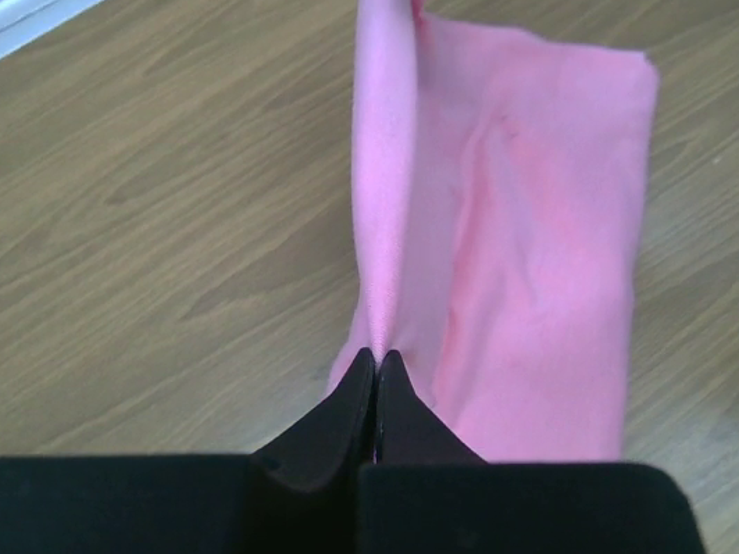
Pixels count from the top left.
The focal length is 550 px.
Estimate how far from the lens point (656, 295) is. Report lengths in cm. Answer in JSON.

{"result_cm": 29.7}

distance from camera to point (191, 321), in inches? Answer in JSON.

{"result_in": 12.9}

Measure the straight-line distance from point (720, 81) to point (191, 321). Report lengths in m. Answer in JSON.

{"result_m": 0.353}

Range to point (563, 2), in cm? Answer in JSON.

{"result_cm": 34.9}

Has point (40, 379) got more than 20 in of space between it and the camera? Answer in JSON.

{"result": false}

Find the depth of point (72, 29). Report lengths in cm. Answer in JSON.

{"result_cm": 39.0}

